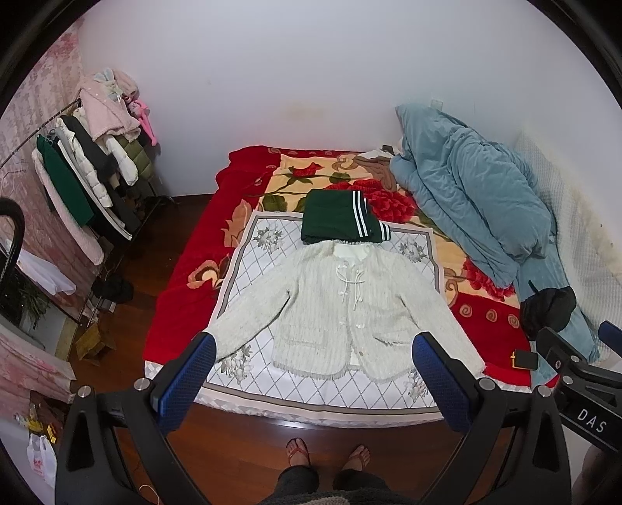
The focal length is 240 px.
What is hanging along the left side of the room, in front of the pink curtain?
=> It is a rack of assorted clothes.
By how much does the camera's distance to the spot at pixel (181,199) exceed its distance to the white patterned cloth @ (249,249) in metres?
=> 0.894 m
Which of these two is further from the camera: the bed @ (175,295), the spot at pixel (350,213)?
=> the spot at pixel (350,213)
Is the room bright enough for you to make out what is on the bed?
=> Yes, the room is evenly lit and the things on the bed are easy to make out.
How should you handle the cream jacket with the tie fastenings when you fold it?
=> Gently, without snagging the ties.
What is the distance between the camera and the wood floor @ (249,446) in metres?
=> 0.834 m
